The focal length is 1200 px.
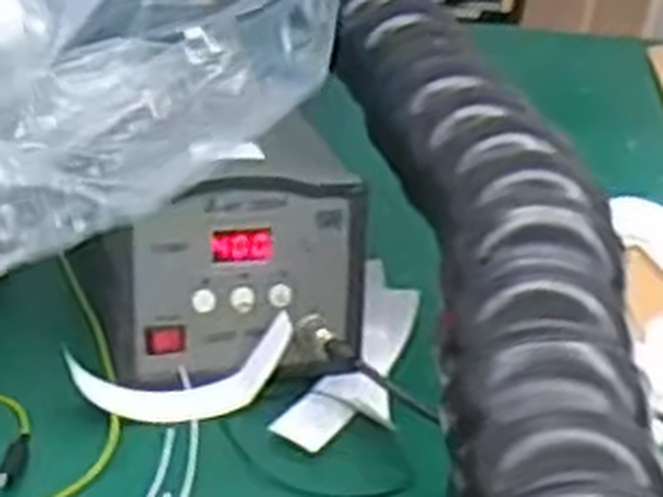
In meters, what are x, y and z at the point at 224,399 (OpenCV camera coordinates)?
(-0.051, 0.072, 0.571)

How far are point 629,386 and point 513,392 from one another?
40 mm

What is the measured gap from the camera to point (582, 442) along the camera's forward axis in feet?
1.374

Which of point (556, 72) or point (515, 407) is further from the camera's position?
point (556, 72)

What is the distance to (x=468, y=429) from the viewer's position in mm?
441

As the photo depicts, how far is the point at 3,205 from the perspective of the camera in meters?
0.515

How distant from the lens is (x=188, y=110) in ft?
2.098

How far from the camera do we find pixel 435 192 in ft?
1.866

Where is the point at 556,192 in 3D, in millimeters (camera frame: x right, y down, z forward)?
(94, -23, 527)

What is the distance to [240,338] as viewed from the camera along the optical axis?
597 mm

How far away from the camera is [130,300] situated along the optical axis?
0.575 metres

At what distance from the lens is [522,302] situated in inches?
18.37

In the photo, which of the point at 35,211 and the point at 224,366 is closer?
the point at 35,211

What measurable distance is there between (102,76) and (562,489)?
1.202 feet

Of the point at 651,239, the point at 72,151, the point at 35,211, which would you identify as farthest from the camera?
the point at 651,239

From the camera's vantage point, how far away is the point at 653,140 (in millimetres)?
909

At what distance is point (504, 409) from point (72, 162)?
0.253 metres

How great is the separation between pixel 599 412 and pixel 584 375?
1.6 cm

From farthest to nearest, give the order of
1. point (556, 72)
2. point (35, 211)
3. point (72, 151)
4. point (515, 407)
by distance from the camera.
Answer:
point (556, 72)
point (72, 151)
point (35, 211)
point (515, 407)

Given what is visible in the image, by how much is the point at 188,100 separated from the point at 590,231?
24.4 cm

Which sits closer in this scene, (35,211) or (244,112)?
(35,211)

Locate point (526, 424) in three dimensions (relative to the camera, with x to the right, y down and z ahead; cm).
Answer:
(6.8, 6.2, 43.1)

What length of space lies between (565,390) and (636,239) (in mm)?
342
